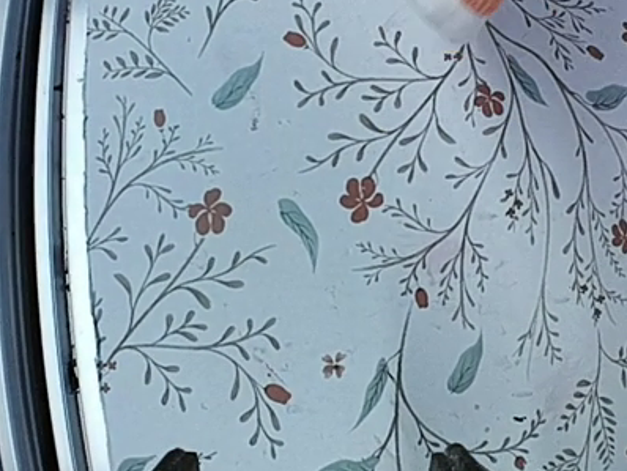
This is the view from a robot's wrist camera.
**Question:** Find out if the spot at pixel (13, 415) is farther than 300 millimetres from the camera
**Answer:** nope

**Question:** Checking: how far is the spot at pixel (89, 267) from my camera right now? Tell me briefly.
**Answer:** Depth: 220 millimetres.

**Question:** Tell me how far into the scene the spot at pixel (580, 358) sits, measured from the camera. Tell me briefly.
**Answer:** It's 212 millimetres away.

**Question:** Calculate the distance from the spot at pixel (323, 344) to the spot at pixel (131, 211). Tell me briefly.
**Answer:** 99 millimetres

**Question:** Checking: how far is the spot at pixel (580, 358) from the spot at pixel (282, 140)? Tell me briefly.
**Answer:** I get 161 millimetres.

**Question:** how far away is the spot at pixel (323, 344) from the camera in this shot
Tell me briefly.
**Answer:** The camera is 215 millimetres from the spot at pixel (323, 344).

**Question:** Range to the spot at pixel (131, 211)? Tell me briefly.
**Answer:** It's 222 millimetres away.

